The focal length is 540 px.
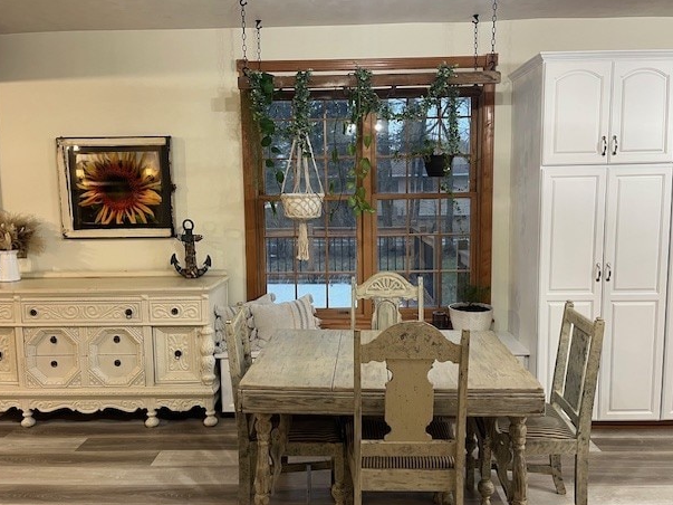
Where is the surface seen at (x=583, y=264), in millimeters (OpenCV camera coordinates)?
(1526, 72, 3353)

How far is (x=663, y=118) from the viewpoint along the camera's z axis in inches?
128

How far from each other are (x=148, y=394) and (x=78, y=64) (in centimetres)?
238

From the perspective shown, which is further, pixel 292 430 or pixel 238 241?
pixel 238 241

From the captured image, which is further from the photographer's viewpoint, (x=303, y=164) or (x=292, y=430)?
(x=303, y=164)

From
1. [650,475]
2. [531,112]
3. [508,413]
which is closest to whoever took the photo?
[508,413]

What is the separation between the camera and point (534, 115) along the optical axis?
3398 mm

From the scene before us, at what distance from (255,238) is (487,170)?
5.73 ft

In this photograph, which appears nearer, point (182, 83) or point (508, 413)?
point (508, 413)

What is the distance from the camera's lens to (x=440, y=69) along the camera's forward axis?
11.6 feet

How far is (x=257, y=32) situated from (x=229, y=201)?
3.97 feet

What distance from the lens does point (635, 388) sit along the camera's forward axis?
3.41m

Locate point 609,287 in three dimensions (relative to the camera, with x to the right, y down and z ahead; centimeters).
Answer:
(169, 22, 335)

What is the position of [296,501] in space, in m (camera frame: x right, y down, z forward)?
(-0.20, 1.25, 2.73)

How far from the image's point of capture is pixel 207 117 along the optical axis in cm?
388

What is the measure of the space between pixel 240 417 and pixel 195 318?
1.22m

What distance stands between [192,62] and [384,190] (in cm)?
166

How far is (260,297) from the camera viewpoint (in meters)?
3.96

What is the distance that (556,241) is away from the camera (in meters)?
3.34

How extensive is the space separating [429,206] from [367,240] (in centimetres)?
52

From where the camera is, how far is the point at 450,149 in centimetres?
371

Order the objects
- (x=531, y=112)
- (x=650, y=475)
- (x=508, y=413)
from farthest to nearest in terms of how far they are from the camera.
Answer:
(x=531, y=112), (x=650, y=475), (x=508, y=413)

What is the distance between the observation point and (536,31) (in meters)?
3.75
